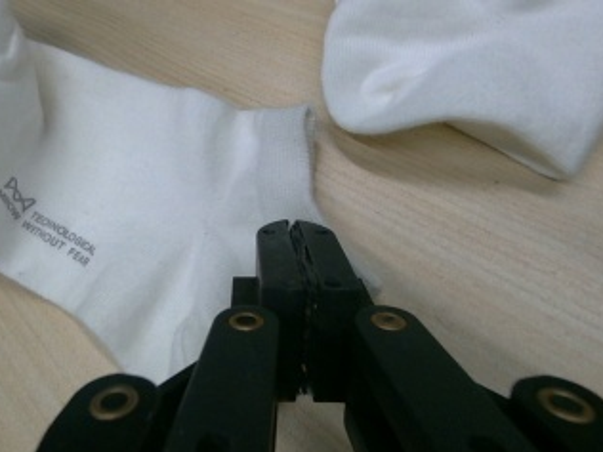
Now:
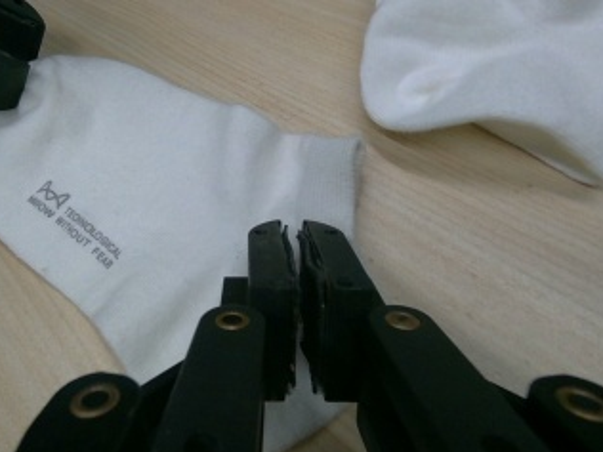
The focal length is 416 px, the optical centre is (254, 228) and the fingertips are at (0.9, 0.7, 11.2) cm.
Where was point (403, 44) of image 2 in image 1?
[364, 43]
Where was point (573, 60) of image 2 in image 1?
[534, 51]
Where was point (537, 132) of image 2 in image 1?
[499, 129]
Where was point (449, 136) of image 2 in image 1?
[414, 135]
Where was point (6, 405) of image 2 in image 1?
out of view
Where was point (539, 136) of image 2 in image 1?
[501, 133]
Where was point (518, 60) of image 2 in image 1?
[479, 53]
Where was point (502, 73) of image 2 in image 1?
[463, 69]
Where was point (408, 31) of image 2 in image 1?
[368, 28]
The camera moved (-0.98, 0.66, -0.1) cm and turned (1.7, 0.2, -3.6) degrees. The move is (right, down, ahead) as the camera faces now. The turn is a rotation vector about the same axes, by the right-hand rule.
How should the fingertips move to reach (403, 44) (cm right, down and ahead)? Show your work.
In image 1: (364, 43)
Lens distortion: small
Corrected for the turn = (364, 43) rotated by (-1.7, -0.2, 3.6) degrees = (372, 65)
Disparity in x = 372 - 403 = -31 px
Pixels from centre = 372 - 254 = 118 px
Depth = (focal length · move right - pixels from centre · move ahead) / disparity = (416 · (-0.98) - 118 · (-0.1)) / (-31) = (-407.68 - (-11.8)) / (-31) = -395.88 / (-31) = 12.8 cm
Right of the camera = (x - centre x) · depth / focal length = (403 - 254) · 12.8 / 416 = 4.6 cm
Down from the camera = (y - centre y) · depth / focal length = (44 - 228) · 12.8 / 416 = -5.7 cm
Offset = (right, down, depth) - fingertips = (4.6, -5.7, 12.8) - (0.9, 0.7, 11.2) = (3.7, -6.4, 1.6) cm
Between the fingers? no
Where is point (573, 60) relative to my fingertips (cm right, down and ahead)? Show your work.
In image 1: (534, 51)
Lens distortion: small
Corrected for the turn = (534, 51) rotated by (-1.7, -0.2, 3.6) degrees = (539, 83)
Disparity in x = 539 - 573 = -34 px
Pixels from centre = 539 - 254 = 285 px
Depth = (focal length · move right - pixels from centre · move ahead) / disparity = (416 · (-0.98) - 285 · (-0.1)) / (-34) = (-407.68 - (-28.5)) / (-34) = -379.18 / (-34) = 11.2 cm
Right of the camera = (x - centre x) · depth / focal length = (573 - 254) · 11.2 / 416 = 8.6 cm
Down from the camera = (y - centre y) · depth / focal length = (60 - 228) · 11.2 / 416 = -4.5 cm
Offset = (right, down, depth) - fingertips = (8.6, -4.5, 11.2) - (0.9, 0.7, 11.2) = (7.7, -5.2, 0.0) cm
Between the fingers? no
